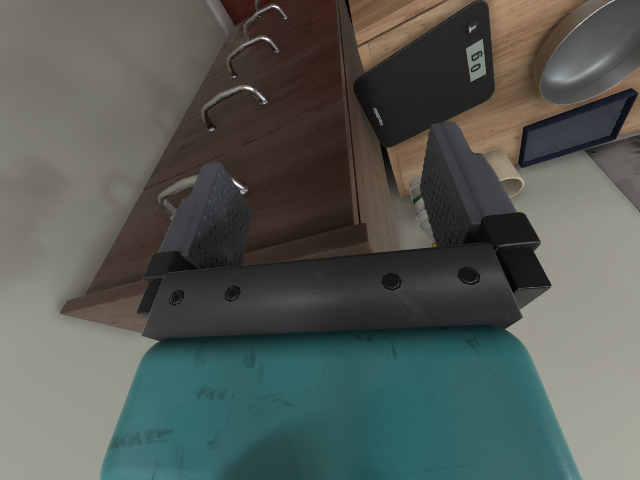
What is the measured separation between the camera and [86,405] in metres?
0.371

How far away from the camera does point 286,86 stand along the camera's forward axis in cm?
45.1

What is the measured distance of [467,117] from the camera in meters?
0.523

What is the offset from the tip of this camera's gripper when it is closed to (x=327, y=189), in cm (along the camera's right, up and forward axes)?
(0.5, 2.0, 13.6)

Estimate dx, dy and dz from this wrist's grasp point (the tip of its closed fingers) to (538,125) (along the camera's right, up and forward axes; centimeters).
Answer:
(45.4, 20.6, 39.6)

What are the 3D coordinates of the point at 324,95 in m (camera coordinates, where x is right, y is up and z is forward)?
(0.007, 0.214, 0.372)

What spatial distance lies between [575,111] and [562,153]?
10.7 centimetres

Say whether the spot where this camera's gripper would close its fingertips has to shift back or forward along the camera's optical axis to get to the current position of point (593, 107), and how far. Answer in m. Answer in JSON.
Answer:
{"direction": "forward", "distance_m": 0.360}

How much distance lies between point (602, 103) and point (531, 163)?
14.7 cm

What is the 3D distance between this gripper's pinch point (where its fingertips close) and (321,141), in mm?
207

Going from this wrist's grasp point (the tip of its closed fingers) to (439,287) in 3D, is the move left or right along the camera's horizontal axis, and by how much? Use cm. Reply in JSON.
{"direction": "right", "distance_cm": 2.6}

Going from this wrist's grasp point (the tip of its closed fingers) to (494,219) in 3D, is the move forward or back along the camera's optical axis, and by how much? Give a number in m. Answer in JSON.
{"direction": "back", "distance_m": 0.055}

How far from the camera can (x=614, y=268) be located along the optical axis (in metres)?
0.447

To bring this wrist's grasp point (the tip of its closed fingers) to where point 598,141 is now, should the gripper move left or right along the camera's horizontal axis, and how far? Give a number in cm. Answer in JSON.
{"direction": "right", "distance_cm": 61.2}

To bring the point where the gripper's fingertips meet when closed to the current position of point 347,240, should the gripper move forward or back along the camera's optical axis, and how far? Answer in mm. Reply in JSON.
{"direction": "forward", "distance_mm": 76}

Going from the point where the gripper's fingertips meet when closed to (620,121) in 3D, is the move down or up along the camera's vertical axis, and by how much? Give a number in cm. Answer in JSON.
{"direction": "up", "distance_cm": 21.0}

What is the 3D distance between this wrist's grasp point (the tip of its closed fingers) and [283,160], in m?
0.220

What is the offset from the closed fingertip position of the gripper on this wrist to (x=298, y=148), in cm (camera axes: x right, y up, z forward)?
(-3.1, 8.7, 20.1)

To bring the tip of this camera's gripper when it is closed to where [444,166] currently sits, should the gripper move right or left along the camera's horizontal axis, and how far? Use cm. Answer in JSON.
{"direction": "right", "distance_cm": 4.3}

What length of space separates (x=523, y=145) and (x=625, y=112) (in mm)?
167
